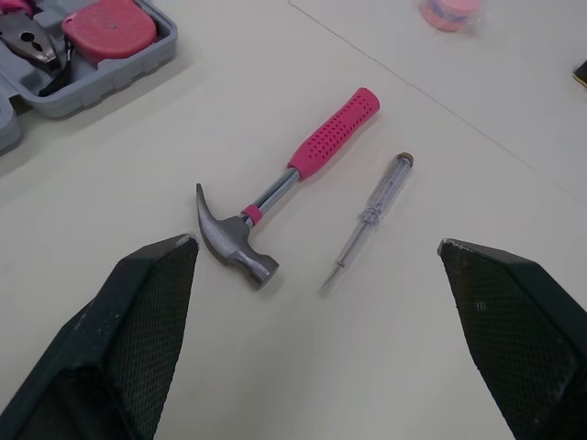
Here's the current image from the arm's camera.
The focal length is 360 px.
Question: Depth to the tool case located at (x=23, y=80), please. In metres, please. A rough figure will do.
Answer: ~0.23 metres

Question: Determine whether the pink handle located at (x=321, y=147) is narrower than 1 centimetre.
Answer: No

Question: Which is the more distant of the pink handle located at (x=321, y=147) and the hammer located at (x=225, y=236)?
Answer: The pink handle

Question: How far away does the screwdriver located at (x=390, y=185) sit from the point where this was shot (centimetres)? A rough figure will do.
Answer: ~26 centimetres

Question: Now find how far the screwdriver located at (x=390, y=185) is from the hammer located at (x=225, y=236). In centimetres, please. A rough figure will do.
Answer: ~13 centimetres

